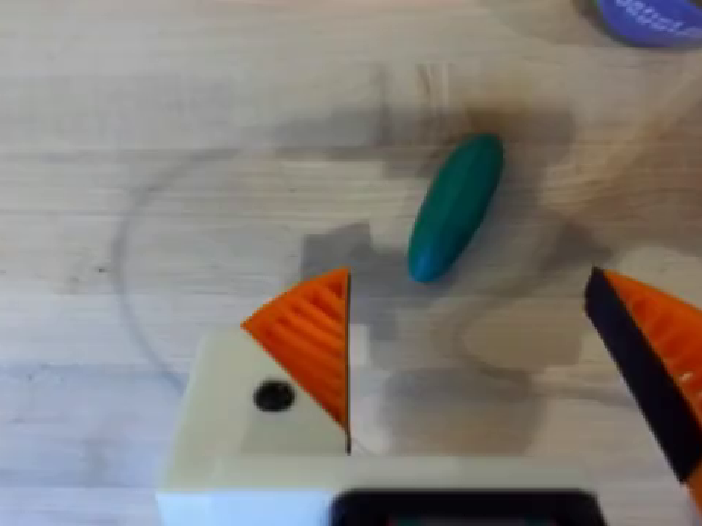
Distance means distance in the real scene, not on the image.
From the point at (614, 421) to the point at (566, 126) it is 18 cm.
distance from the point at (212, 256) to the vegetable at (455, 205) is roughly 15 cm
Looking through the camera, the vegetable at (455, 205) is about 29 cm away.
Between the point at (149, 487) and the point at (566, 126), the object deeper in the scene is the point at (149, 487).
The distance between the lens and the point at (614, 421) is 33 cm.
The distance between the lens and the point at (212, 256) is 33 cm.
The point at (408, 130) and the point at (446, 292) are 10 cm apart.
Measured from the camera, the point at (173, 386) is 35 cm away.
